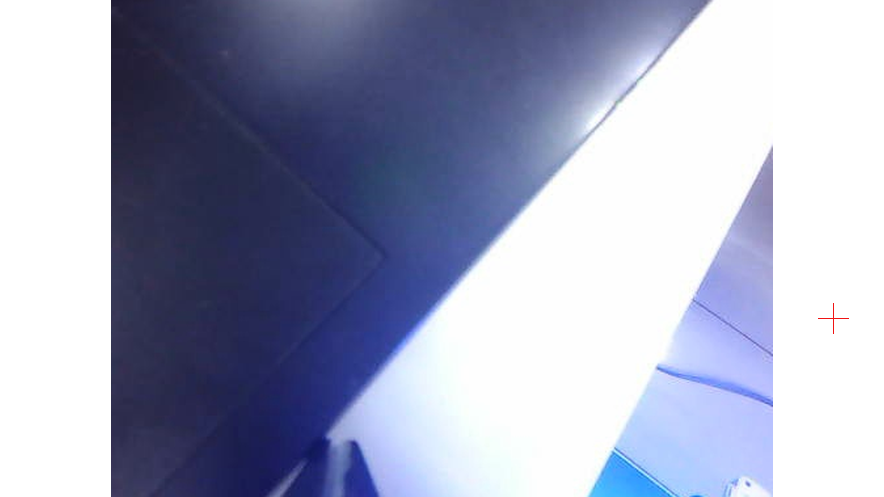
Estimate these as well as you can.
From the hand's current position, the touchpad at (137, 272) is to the left.
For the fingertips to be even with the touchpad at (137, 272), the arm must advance 1.1 centimetres.
